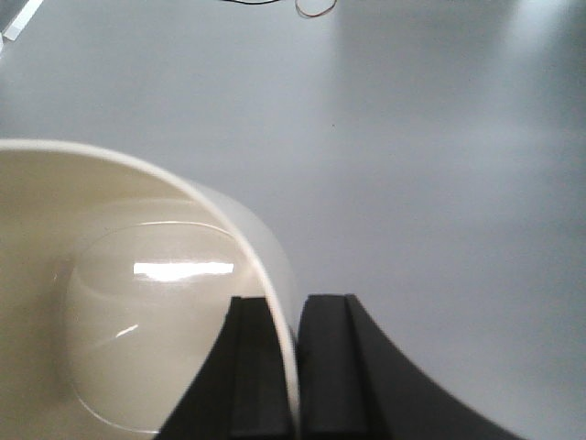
Estimate the distance that separates the point at (399, 217) and the point at (187, 94). (Unit: m) Round it.
Answer: Roughly 1.0 m in a straight line.
Estimate the distance that separates the point at (378, 199) and the point at (102, 198). (Unit: m) Round it.
Answer: Roughly 1.2 m in a straight line.
Estimate the distance that separates the point at (169, 118) and the point at (47, 326). (Unit: m) Round it.
Answer: Roughly 1.6 m in a straight line.
What's the z-distance of the point at (187, 94) from the camera (m)? Round it.
Answer: About 1.7 m from the camera.
Distance of the point at (531, 99) from the lens (m)? Round it.
Answer: The camera is 1.6 m from the point at (531, 99).
quick check: the point at (102, 198) or the point at (378, 199) closer to cam?
Answer: Closer: the point at (102, 198)
Need depth of the point at (399, 217) from the camera. (Unit: m) Round it.
Answer: About 1.3 m.
What is the depth value of the point at (169, 118) (m)? Round it.
Answer: Maybe 1.7 m.
